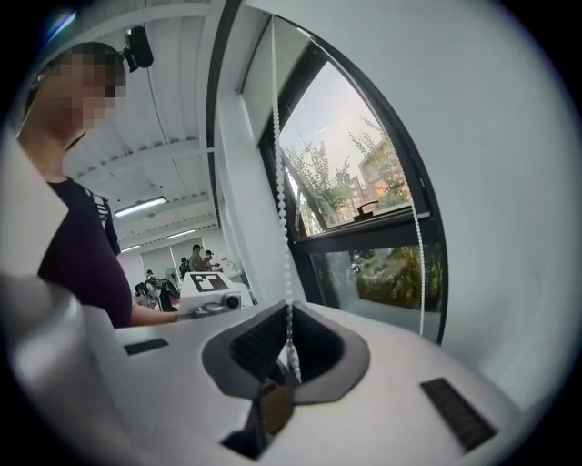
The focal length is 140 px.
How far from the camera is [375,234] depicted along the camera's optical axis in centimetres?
40.5

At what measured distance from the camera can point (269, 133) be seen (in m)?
0.81

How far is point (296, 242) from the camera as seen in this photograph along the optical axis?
0.83 metres

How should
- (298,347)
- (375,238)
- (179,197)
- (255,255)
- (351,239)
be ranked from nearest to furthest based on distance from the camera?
(298,347)
(375,238)
(351,239)
(255,255)
(179,197)

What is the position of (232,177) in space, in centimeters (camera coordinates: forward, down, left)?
(76.9, -34.9, 37.2)

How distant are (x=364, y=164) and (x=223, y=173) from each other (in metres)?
1.71

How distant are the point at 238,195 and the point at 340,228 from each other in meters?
0.61

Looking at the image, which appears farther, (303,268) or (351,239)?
(303,268)

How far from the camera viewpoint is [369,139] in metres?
0.45

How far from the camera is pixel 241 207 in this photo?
0.77 meters

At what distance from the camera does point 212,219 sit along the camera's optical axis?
406.2 centimetres

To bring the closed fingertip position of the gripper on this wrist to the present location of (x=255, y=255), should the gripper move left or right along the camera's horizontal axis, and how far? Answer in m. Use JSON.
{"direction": "left", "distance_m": 0.212}

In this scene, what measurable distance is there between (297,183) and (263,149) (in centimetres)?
34.7

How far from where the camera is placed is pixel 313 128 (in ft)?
2.06

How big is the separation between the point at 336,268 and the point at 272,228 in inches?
21.74

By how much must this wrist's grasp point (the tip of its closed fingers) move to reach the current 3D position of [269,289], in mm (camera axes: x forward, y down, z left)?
(672, 277, 131)

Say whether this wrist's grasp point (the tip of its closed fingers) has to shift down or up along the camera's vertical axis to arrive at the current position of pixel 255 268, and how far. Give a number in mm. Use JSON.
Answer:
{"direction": "down", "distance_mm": 140}

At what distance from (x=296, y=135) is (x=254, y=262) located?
2.658 feet

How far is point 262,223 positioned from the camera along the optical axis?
0.81 metres

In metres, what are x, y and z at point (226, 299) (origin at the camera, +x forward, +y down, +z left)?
(0.168, 0.090, 0.091)

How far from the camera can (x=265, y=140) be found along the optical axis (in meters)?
0.85

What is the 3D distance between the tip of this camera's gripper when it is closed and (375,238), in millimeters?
411

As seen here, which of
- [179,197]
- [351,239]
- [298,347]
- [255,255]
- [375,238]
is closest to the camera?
[298,347]

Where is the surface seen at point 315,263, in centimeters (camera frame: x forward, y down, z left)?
(91.7, 19.8, -15.2)

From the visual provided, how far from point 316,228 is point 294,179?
375 mm

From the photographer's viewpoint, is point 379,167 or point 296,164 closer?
point 379,167

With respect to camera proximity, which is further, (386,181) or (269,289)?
(269,289)
